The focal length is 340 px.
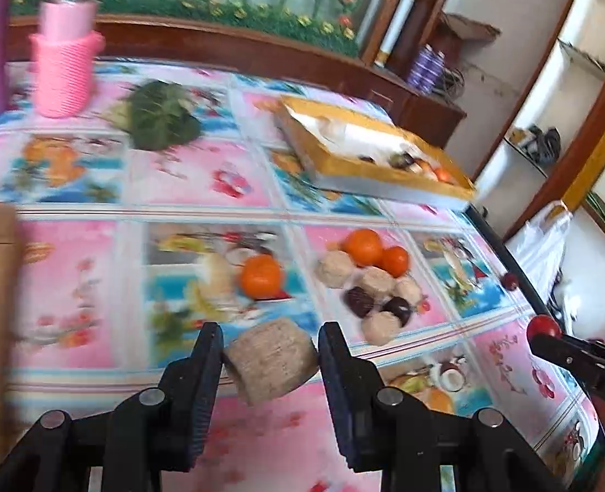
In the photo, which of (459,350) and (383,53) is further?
(383,53)

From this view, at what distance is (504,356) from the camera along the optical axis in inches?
11.98

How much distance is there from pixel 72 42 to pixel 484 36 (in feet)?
5.875

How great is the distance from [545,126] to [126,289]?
158.2 centimetres

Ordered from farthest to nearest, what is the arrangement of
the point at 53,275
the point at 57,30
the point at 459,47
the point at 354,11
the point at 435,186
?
the point at 459,47
the point at 354,11
the point at 435,186
the point at 57,30
the point at 53,275

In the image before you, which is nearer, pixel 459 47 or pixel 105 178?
pixel 105 178

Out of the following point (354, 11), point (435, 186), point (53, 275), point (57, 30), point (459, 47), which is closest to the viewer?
point (53, 275)

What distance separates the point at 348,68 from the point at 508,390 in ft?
4.582

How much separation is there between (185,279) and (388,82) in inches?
57.30

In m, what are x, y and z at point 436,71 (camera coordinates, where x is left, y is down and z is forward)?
(-0.637, -0.797, 1.337)

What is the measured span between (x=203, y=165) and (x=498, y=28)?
181.7 cm

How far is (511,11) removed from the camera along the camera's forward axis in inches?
46.74

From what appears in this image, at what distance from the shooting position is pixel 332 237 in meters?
0.332

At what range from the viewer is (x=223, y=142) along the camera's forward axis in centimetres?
39.0

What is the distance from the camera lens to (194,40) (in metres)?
1.012

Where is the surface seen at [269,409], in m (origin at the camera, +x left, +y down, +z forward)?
(0.019, 0.100, 0.190)

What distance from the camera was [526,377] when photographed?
292mm

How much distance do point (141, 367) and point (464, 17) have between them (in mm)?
1991

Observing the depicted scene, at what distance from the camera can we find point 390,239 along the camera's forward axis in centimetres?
37.1

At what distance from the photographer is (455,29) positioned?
124.6 cm

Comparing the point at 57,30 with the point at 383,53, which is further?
the point at 383,53

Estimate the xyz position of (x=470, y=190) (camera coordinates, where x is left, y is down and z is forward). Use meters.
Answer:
(-0.266, -0.086, 0.484)

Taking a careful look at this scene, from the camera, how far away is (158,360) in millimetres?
186
